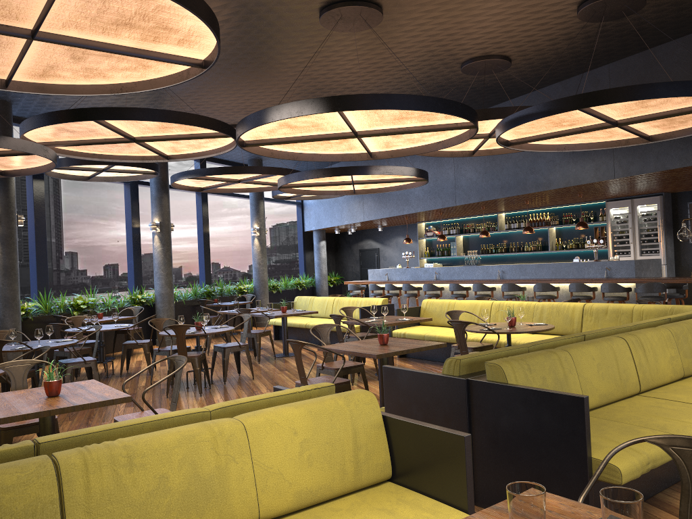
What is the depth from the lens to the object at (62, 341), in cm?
754.0
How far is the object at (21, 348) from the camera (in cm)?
702.4
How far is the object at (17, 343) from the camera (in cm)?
750.5
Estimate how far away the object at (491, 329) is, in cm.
669.5
